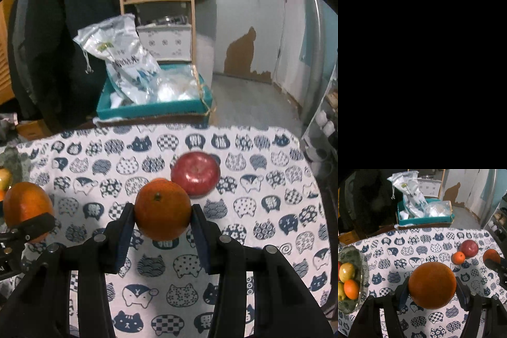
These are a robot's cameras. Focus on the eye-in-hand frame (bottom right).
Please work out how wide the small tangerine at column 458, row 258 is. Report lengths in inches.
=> 1.9 inches
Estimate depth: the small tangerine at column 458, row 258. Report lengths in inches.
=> 10.0 inches
